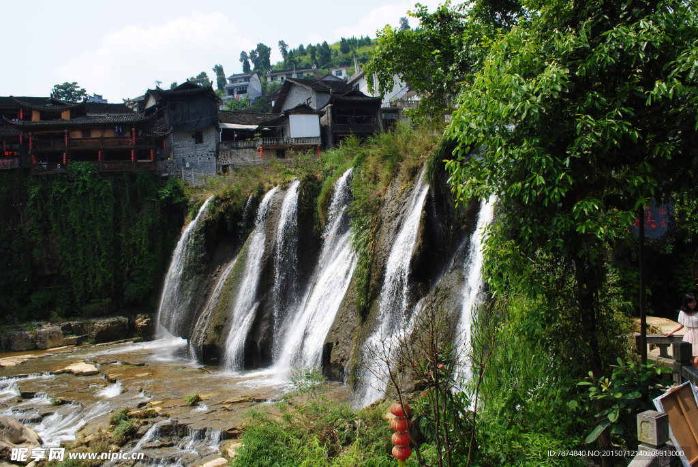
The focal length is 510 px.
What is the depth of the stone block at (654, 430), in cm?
453.1
